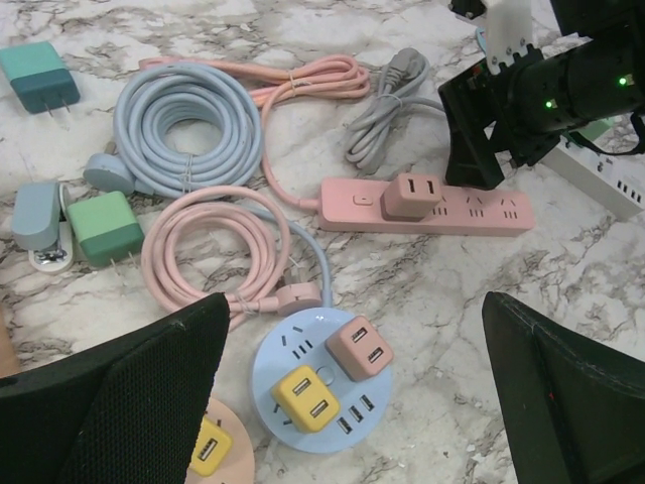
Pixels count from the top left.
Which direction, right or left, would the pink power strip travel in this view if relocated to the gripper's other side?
left
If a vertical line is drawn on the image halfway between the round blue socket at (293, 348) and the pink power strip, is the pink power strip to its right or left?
right
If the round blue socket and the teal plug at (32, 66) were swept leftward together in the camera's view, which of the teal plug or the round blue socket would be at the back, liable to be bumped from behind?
the round blue socket
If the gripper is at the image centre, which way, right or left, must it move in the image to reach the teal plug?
left
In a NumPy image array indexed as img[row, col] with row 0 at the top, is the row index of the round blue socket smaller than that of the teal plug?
no
